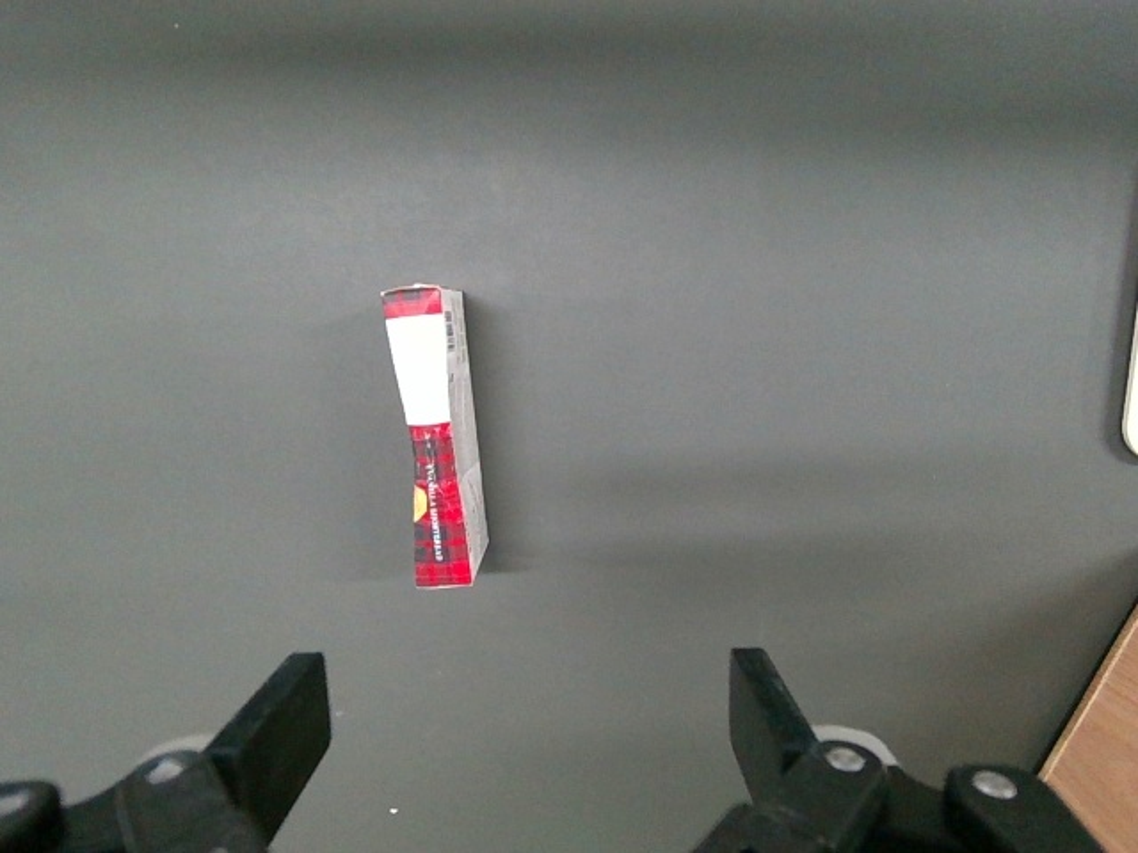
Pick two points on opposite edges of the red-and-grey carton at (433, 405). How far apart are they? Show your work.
True size ~ 21.6 cm
Edges: (420, 284), (454, 588)
Size in pixels = sqrt((454 - 420)**2 + (588 - 284)**2) = 306 px
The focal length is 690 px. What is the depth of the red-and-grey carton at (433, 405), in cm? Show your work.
Depth = focal length * true size / size in pixels = 690 * 21.6 / 306 = 48.7 cm
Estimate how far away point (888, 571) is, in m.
0.557
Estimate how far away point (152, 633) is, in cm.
56.4
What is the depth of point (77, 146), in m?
0.488
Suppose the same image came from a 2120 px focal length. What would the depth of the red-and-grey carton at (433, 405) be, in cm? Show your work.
Depth = focal length * true size / size in pixels = 2120 * 21.6 / 306 = 149.6 cm
